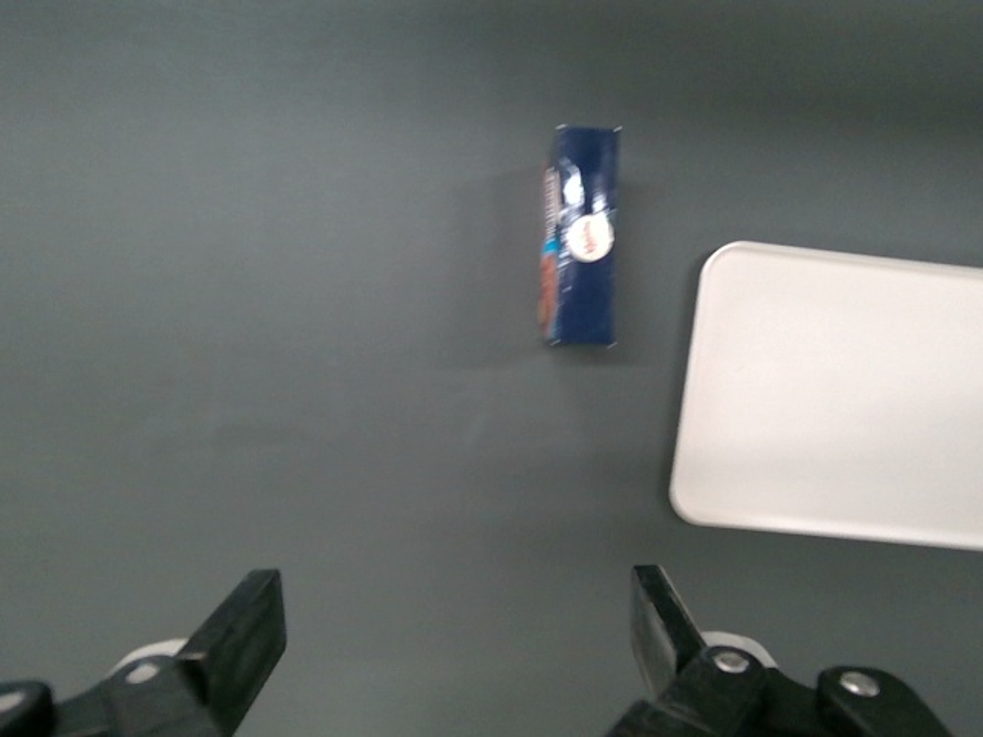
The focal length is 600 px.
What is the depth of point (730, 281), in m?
0.536
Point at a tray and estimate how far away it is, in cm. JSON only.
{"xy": [839, 399], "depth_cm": 55.8}
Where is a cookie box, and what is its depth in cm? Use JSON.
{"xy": [585, 235], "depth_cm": 46.6}
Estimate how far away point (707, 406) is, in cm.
55.5
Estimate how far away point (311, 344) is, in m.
0.532
